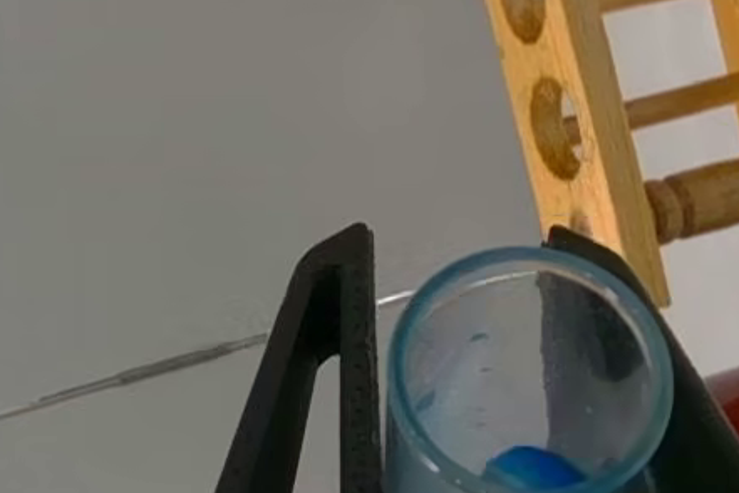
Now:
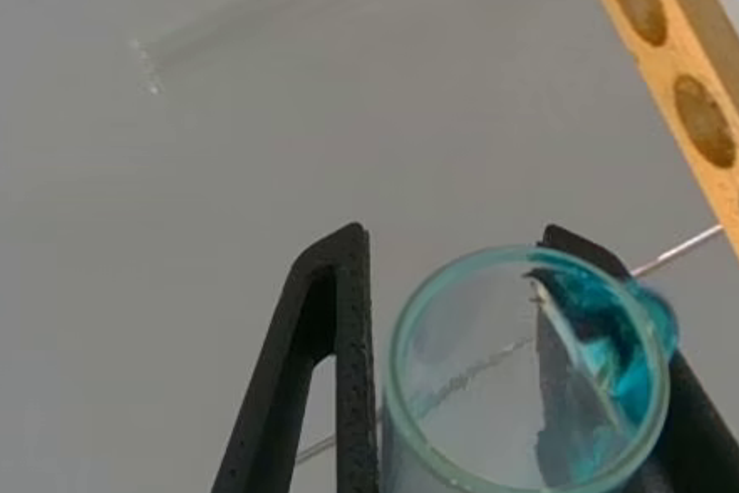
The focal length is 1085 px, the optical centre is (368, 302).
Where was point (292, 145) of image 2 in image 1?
[118, 71]
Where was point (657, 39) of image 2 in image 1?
[529, 36]
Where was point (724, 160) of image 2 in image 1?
[566, 172]
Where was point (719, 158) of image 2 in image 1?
[561, 170]
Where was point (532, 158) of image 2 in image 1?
[359, 147]
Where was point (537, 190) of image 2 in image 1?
[357, 180]
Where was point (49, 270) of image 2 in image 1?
out of view
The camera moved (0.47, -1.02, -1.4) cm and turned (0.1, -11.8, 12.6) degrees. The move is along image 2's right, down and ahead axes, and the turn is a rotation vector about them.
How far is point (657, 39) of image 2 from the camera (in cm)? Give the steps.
In image 1: (529, 36)
Lens distortion: small
Corrected for the turn = (529, 36) rotated by (-0.1, 11.8, -12.6) degrees = (699, -30)
Parallax in y = -30 - 39 = -69 px
Pixels from centre = -30 - 302 = -332 px
Depth = (focal length · move down - pixels from centre · move ahead) / parallax = (1085 · (-1.02) - (-332) · (-1.4)) / (-69) = (-1106.7 - 464.8) / (-69) = -1571.5 / (-69) = 22.8 cm
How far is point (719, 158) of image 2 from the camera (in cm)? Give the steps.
In image 1: (561, 170)
Lens distortion: small
Corrected for the turn = (561, 170) rotated by (-0.1, 11.8, -12.6) degrees = (766, 98)
Parallax in y = 98 - 158 = -60 px
Pixels from centre = 98 - 302 = -204 px
Depth = (focal length · move down - pixels from centre · move ahead) / parallax = (1085 · (-1.02) - (-204) · (-1.4)) / (-60) = (-1106.7 - 285.6) / (-60) = -1392.3 / (-60) = 23.2 cm
